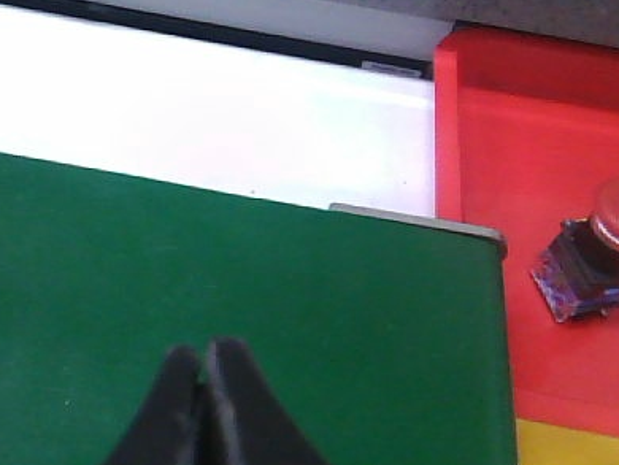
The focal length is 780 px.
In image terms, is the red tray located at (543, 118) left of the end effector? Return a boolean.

False

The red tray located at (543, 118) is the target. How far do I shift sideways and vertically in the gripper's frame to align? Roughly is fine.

Right by 207mm and down by 52mm

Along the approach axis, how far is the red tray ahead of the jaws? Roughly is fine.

355mm

